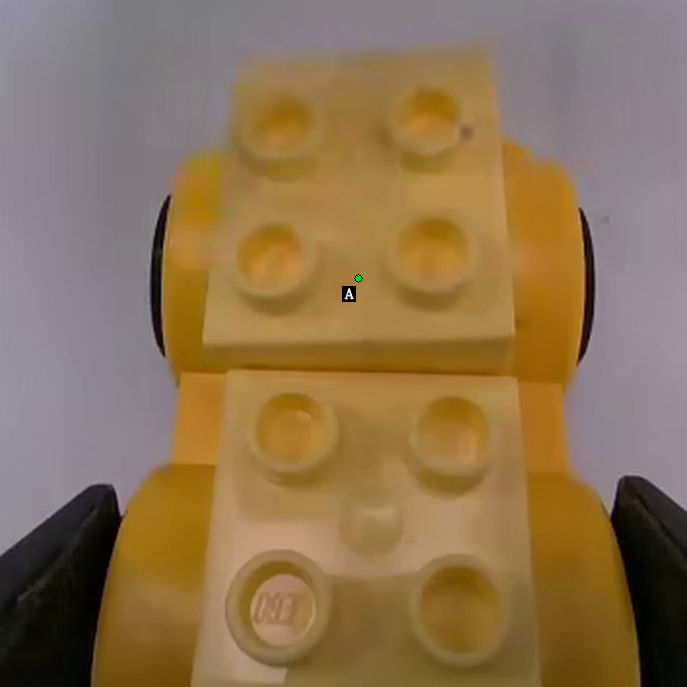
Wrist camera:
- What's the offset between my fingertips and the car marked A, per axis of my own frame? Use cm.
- 0.1cm left / 3.5cm up / 0.1cm forward
